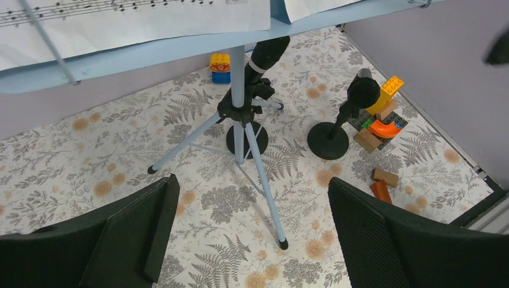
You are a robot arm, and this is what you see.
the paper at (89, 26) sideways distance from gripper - left: 11.6cm
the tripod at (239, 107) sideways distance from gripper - left: 2.4cm
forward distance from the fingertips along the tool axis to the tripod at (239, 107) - 22.9cm
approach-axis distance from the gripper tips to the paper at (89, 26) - 9.9cm
